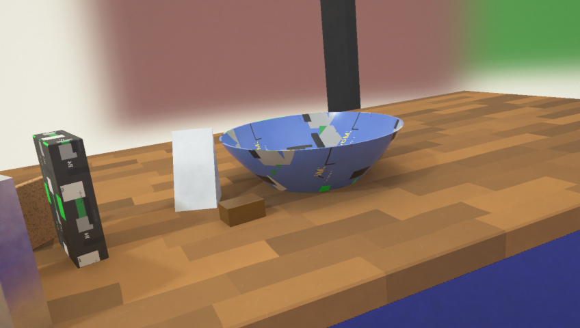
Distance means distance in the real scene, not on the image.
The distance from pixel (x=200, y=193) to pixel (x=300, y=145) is 0.211 m.
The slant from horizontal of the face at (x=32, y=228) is 90 degrees.
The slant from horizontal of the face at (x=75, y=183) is 90 degrees.
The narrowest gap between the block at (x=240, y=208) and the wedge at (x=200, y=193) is 0.040 m.
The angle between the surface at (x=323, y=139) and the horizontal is 49 degrees.
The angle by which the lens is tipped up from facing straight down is 75 degrees.
